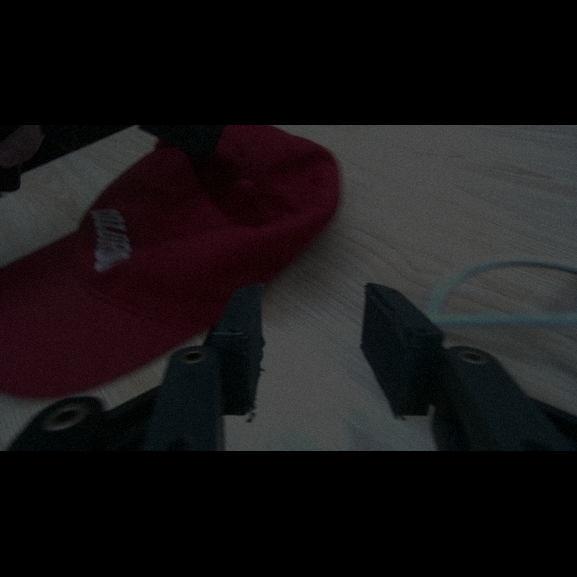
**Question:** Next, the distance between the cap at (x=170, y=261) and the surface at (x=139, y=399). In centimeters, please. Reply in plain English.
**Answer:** 14.3 centimeters or so.

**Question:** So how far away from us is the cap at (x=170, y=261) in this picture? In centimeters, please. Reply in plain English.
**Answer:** Its depth is about 19.5 centimeters.

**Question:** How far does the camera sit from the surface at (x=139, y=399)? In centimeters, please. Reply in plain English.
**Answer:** It's about 6.5 centimeters away.

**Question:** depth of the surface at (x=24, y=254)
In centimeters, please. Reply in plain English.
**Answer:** 26.3 centimeters.

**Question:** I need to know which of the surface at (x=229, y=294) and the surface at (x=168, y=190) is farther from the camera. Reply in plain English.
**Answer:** The surface at (x=168, y=190) is the farther one.

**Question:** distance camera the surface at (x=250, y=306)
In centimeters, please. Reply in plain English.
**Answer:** Somewhere near 8.7 centimeters.

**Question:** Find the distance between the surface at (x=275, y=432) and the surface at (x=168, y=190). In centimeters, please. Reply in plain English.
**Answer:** Straight line: 19.1 centimeters.

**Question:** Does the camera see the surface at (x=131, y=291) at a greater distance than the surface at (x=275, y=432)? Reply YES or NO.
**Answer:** YES

